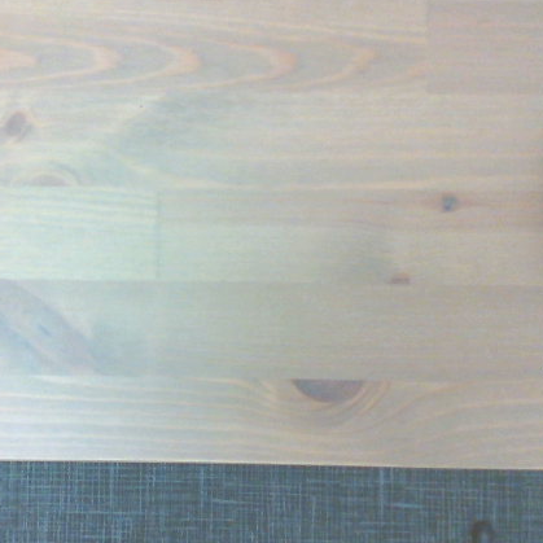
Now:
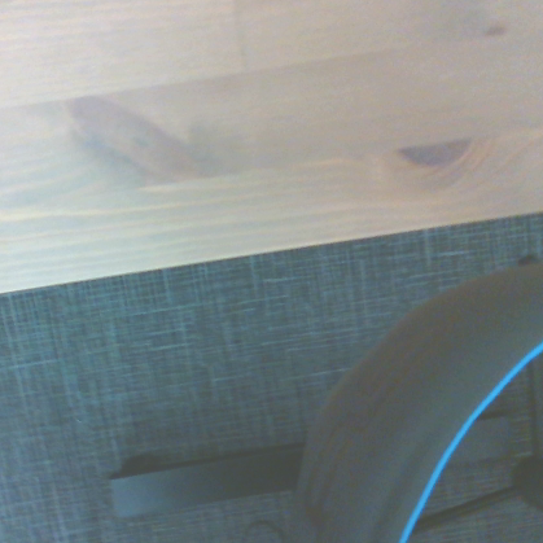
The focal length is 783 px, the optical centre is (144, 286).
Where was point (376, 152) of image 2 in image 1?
[271, 380]
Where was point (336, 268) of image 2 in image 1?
[285, 499]
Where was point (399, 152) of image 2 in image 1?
[293, 382]
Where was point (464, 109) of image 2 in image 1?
[359, 354]
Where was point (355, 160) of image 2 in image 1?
[250, 384]
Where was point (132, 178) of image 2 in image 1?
[30, 363]
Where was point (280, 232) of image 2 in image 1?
[168, 443]
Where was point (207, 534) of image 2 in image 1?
out of view
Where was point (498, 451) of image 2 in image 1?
out of view
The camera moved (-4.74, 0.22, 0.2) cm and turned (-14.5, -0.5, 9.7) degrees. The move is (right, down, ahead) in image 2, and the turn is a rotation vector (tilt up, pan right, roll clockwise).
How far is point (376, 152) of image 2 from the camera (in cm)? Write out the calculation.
Same point in image 1: (271, 380)
Lens distortion: small
With the camera's turn undone = (271, 380) rotated by (14.5, 0.5, -9.7) degrees = (276, 158)
Parallax in x = 276 - 376 = -100 px
Pixels from centre = 276 - 144 = 132 px
Depth = (focal length * move right - pixels from centre * move ahead) / parallax = (783 * (-4.74) - 132 * 0.2) / (-100) = (-3711.42 - 26.4) / (-100) = -3737.82 / (-100) = 37.4 cm
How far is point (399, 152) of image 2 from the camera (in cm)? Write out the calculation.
Same point in image 1: (293, 382)
Lens distortion: small
With the camera's turn undone = (293, 382) rotated by (14.5, 0.5, -9.7) degrees = (298, 156)
Parallax in x = 298 - 399 = -101 px
Pixels from centre = 298 - 144 = 154 px
Depth = (focal length * move right - pixels from centre * move ahead) / parallax = (783 * (-4.74) - 154 * 0.2) / (-101) = (-3711.42 - 30.8) / (-101) = -3742.22 / (-101) = 37.1 cm
